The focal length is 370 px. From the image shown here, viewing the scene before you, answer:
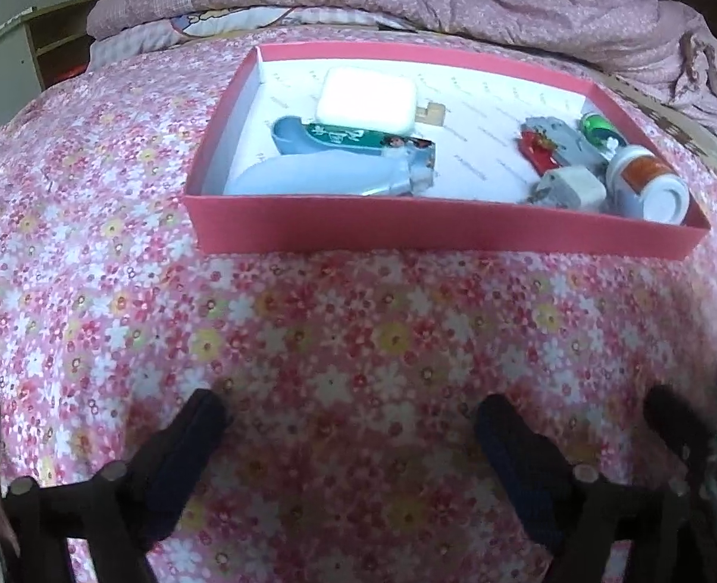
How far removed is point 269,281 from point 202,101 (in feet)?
0.576

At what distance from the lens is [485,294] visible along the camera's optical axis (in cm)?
14.3

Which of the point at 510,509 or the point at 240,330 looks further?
the point at 240,330

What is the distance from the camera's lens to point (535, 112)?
238 millimetres

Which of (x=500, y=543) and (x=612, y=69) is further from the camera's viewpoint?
(x=612, y=69)

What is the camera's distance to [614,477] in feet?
0.333

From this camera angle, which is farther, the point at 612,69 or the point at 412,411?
the point at 612,69

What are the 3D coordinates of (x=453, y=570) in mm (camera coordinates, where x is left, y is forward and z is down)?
(-30, 86, 87)

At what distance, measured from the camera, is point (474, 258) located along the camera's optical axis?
152 millimetres

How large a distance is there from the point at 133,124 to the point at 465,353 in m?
0.262

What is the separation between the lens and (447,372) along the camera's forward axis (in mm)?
124

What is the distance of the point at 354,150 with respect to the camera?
16.8 centimetres

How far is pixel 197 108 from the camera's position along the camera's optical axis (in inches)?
8.47

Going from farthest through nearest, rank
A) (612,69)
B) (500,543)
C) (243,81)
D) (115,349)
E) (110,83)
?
(612,69), (110,83), (243,81), (115,349), (500,543)

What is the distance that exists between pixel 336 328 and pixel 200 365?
52 mm

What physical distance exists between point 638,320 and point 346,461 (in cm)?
15.1

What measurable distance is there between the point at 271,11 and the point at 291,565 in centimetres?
83.1

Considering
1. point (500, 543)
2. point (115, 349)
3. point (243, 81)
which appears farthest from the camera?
point (243, 81)

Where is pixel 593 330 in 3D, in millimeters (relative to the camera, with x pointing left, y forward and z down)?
(-104, 137, 17)

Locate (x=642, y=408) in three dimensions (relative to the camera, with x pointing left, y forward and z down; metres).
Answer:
(-0.124, 0.117, 0.050)

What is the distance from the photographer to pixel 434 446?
0.110 metres

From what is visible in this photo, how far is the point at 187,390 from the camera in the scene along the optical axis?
0.115 meters

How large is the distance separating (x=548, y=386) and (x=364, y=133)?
0.487 ft
